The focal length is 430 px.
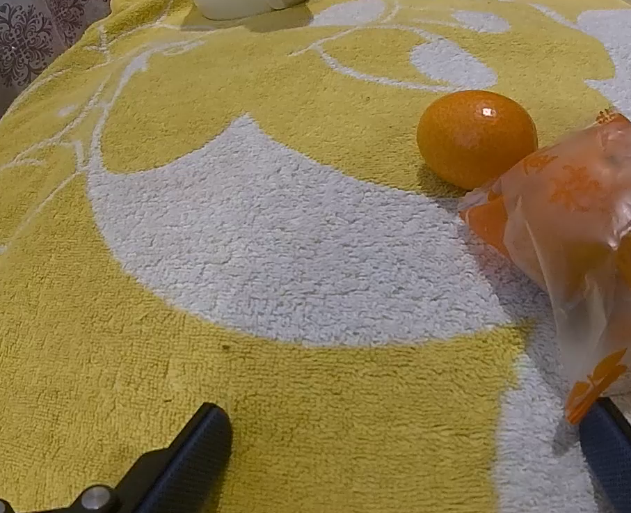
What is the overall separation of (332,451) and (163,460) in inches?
1.78

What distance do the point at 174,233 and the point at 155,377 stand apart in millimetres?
63

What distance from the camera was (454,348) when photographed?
0.118 meters

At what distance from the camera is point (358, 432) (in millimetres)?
108

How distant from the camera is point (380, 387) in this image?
0.115 m

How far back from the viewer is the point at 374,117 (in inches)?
7.72

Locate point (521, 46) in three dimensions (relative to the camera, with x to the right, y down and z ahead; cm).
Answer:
(12.0, -13.3, 21.9)

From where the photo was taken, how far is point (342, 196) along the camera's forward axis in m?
0.166

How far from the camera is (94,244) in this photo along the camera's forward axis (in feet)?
0.590

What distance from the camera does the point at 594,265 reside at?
8.3cm

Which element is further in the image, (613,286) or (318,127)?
(318,127)

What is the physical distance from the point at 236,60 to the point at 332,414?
0.767ft

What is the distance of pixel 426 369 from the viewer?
116 mm

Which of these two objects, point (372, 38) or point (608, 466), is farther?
point (372, 38)

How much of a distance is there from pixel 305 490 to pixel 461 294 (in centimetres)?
7.6

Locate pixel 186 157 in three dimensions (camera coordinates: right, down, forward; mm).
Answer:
(-66, -49, 205)

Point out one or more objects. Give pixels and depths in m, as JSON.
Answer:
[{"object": "wrapped orange packet", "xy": [625, 248], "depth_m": 0.077}]
